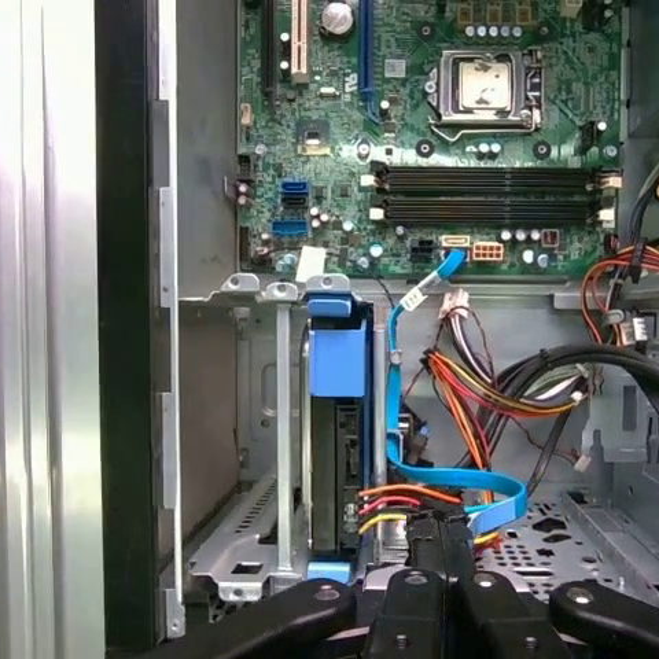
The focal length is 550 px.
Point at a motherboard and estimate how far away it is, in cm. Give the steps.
Position in the image: (415, 129)
Opposite edges: (239, 140), (618, 140)
Size in pixels = 618 − 239 = 379 px
Actual size ≈ 24.7 cm
Distance from the camera = focal length × actual size ÷ size in pixels = 550 × 24.7 ÷ 379 = 35.8 cm
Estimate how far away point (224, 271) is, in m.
0.337
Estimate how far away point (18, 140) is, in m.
0.372
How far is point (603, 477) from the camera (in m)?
0.370
